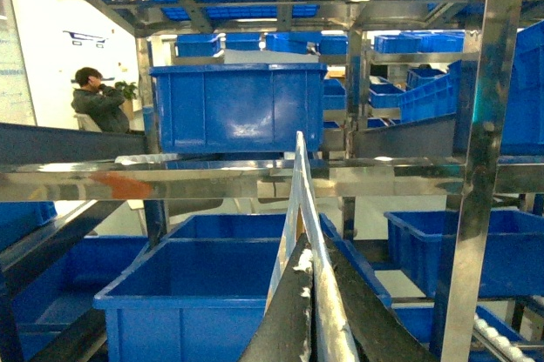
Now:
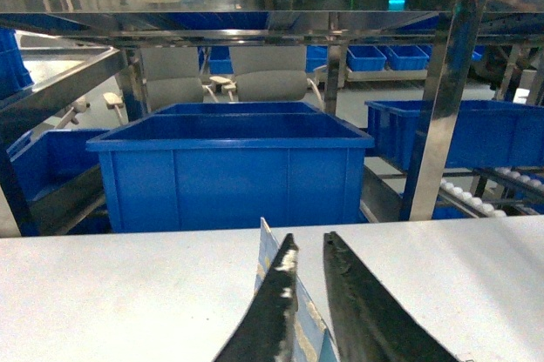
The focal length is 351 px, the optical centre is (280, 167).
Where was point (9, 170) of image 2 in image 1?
[12, 330]
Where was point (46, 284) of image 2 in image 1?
out of view
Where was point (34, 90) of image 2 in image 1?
[55, 227]
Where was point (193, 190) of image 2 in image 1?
[199, 349]
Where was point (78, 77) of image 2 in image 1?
[101, 206]
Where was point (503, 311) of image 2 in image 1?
out of view
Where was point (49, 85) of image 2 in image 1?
[71, 220]
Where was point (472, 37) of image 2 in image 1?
[487, 214]
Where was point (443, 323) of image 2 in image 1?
out of view
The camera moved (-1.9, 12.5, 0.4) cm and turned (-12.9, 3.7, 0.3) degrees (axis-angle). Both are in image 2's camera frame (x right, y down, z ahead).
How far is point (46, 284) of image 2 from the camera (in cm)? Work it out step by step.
Match in image 1: out of view, so can't triangulate
Estimated depth ~ 45.9 cm
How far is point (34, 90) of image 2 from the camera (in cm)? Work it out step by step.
Match in image 1: (55, 227)
Lens distortion: small
With the camera's turn undone = (55, 227) rotated by (12.9, -3.7, -0.3) degrees = (25, 150)
Shift in y = 150 - 90 = 60 px
Pixels from centre = 150 - 167 = -17 px
Depth = (focal length * move down - pixels from centre * move ahead) / shift = (351 * 12.5 - (-17) * 0.4) / 60 = (4387.5 - (-6.8)) / 60 = 4394.3 / 60 = 73.2 cm
